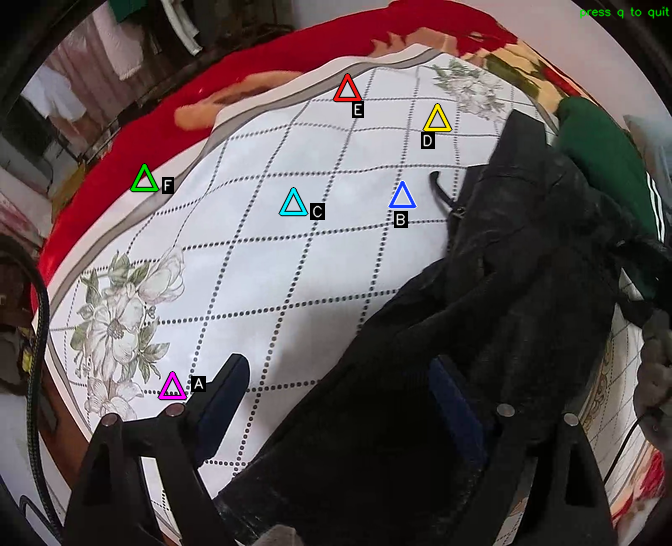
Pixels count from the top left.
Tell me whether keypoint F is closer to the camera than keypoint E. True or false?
true

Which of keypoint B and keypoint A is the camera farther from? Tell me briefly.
Looks like keypoint B.

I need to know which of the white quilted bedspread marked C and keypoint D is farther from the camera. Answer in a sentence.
It's keypoint D.

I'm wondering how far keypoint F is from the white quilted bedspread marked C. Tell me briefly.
18.2 centimeters

